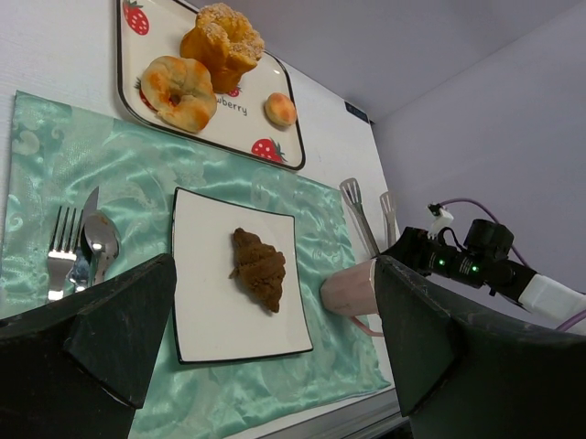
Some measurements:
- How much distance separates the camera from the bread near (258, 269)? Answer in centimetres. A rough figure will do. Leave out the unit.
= 48
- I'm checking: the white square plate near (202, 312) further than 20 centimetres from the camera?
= Yes.
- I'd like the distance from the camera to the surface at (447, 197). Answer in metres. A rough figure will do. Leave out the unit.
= 0.90
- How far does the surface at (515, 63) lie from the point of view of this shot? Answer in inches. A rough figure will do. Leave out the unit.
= 32
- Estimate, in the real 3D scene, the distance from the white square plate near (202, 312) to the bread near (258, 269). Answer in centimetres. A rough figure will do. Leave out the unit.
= 9
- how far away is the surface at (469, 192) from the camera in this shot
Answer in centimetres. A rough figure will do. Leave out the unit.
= 87
